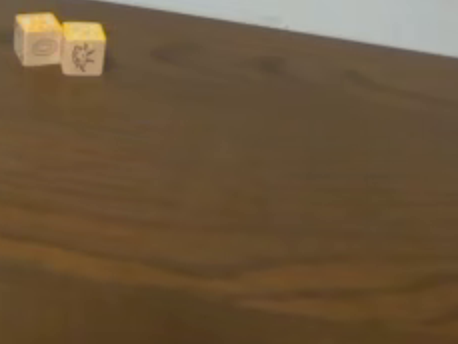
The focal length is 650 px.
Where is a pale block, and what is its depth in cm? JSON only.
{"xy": [37, 35], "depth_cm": 47.2}
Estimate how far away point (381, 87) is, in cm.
54.2
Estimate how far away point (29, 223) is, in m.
0.348
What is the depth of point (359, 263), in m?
0.357
